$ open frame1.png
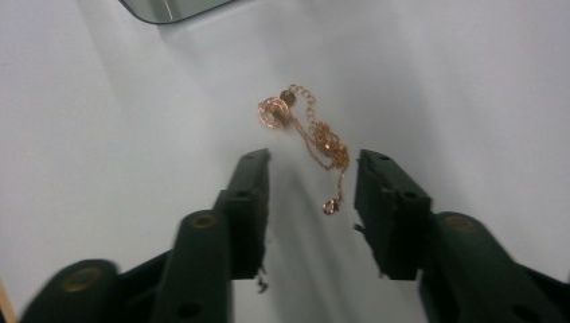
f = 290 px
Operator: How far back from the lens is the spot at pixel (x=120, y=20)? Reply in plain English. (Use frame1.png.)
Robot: From where the picture was taken, the spot at pixel (x=120, y=20) is about 119 mm away.
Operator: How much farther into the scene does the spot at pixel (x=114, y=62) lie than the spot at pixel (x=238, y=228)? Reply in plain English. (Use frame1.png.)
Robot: The camera's distance to the spot at pixel (x=114, y=62) is greater than its distance to the spot at pixel (x=238, y=228) by 48 mm.
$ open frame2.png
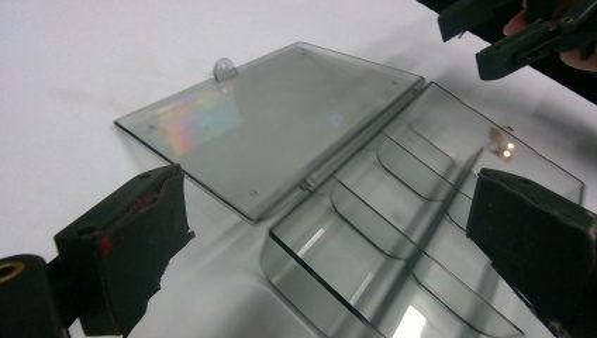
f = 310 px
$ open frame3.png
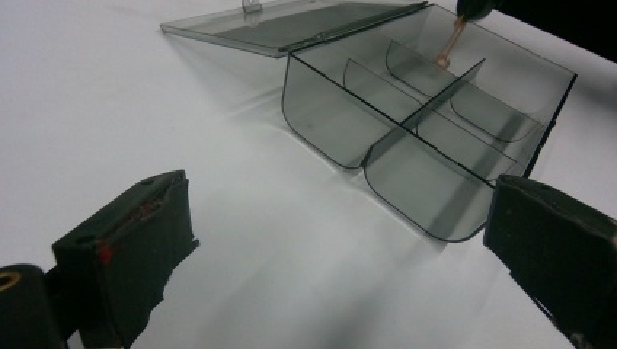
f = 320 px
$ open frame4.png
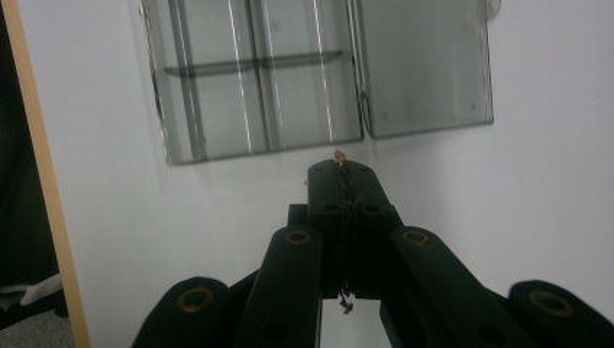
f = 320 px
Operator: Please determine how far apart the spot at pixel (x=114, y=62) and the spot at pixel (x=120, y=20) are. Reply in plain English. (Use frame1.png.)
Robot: The spot at pixel (x=120, y=20) lies at a distance from the spot at pixel (x=114, y=62) of about 17 mm.
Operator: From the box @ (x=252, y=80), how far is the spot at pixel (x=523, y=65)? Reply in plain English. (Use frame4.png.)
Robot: Measured in 3D, the distance from the box @ (x=252, y=80) to the spot at pixel (x=523, y=65) is 222 mm.
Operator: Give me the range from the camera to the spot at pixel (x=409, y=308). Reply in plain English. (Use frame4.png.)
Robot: From where the picture was taken, the spot at pixel (x=409, y=308) is about 65 mm away.
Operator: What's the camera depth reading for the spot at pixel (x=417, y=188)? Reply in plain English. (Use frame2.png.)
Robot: From where the picture was taken, the spot at pixel (x=417, y=188) is about 221 mm away.
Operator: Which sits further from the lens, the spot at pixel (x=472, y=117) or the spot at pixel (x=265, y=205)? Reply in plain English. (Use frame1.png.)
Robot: Between the spot at pixel (x=265, y=205) and the spot at pixel (x=472, y=117), the greater distance from the camera belongs to the spot at pixel (x=472, y=117).
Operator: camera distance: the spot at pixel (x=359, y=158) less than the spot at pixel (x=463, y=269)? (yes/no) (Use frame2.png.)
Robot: no
